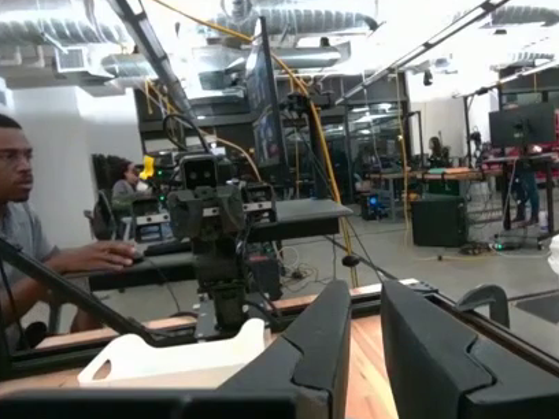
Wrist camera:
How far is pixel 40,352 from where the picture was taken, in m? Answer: It's 0.77m away.
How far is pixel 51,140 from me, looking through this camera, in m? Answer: Roughly 5.34m from the viewpoint.
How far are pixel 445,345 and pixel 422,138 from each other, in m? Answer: They're about 5.92m apart.
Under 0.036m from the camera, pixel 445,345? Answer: No
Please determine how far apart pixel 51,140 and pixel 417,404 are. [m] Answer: ~5.93m
